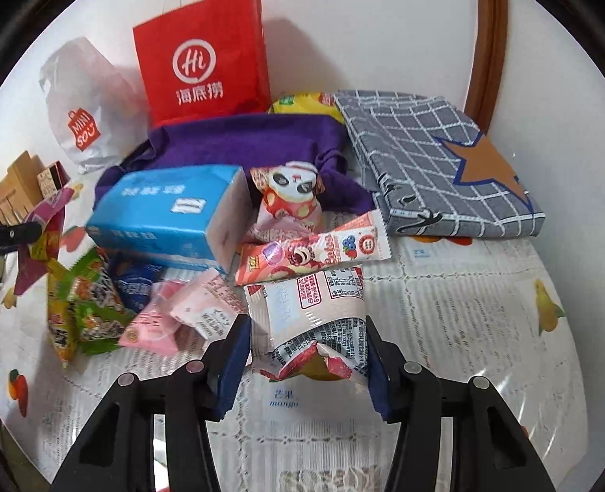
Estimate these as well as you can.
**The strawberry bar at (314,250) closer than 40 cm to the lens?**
Yes.

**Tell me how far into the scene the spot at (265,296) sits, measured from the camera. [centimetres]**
~11.4 cm.

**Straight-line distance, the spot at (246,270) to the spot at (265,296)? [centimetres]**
~7.8 cm.

